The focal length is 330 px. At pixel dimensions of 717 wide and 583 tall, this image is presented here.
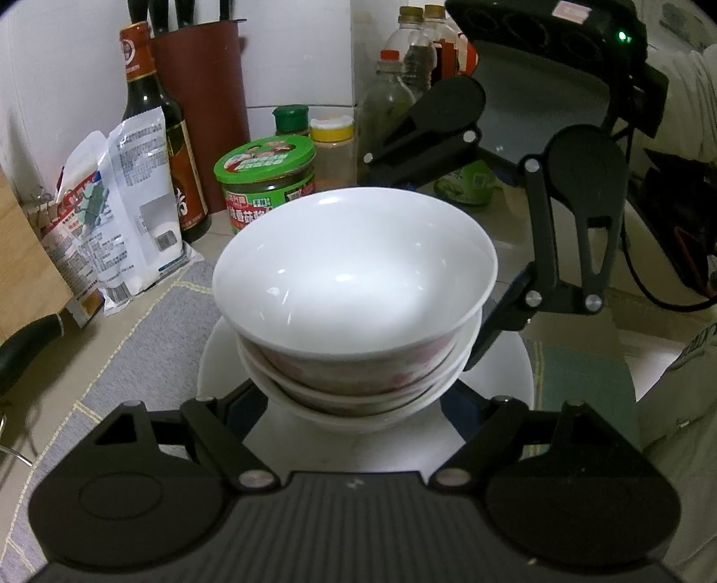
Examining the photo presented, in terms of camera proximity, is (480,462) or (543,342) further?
(543,342)

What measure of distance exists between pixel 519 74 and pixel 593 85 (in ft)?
0.133

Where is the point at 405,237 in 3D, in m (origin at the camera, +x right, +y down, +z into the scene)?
(0.025, -0.030, 0.158)

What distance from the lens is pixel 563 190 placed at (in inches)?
4.74

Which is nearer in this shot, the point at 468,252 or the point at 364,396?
the point at 364,396

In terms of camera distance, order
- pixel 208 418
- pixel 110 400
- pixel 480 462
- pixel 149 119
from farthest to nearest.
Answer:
pixel 149 119
pixel 110 400
pixel 208 418
pixel 480 462

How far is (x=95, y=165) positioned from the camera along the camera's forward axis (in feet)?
0.673

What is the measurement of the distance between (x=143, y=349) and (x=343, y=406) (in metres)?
0.204

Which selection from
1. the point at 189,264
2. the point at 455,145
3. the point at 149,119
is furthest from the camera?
the point at 189,264

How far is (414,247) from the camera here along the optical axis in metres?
0.156

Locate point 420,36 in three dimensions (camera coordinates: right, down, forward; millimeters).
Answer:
(83, -332, 316)

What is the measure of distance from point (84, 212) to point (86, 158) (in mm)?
66

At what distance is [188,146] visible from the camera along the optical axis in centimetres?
27.4

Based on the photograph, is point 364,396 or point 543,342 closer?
point 364,396

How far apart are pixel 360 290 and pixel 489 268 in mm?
68

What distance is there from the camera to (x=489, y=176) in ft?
1.074

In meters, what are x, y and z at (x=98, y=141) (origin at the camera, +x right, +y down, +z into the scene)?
(-0.244, -0.152, 0.220)

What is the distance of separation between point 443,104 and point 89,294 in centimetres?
32.5

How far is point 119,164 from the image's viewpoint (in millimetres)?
212

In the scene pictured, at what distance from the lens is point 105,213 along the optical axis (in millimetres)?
218

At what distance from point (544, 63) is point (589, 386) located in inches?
8.20

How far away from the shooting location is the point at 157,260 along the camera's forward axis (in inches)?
10.36

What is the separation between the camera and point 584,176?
0.376ft
